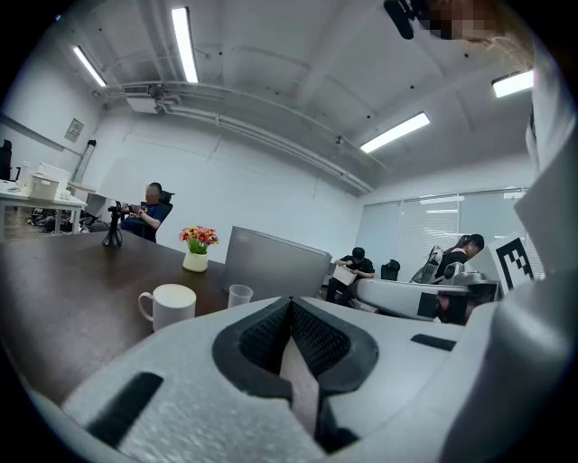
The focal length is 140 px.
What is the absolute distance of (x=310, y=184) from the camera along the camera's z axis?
10.272 ft

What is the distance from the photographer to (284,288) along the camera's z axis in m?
0.374

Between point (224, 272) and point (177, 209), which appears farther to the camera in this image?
point (177, 209)

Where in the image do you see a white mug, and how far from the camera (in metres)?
(172, 306), 0.167 metres

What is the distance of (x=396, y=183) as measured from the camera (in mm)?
2489

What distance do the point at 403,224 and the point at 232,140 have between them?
3.928 meters

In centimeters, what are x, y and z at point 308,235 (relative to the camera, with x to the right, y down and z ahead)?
(46.4, 11.0, 312.5)

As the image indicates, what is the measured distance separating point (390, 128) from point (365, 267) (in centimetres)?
221.9

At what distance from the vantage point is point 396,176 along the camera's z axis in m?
2.484

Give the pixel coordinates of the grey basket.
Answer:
(275, 263)

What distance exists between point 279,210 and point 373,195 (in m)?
2.391

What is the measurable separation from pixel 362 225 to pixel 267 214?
7.662 feet

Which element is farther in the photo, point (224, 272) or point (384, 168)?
point (384, 168)

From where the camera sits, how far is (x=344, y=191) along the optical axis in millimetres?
3441

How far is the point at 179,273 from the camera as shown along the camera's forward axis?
424 mm

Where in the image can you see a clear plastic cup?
[238, 295]

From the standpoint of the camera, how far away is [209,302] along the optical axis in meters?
0.343

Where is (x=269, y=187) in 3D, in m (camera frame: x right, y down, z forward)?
(-0.404, -0.930, 2.835)

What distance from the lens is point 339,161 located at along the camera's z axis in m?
3.066

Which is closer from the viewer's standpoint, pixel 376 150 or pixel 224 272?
pixel 224 272
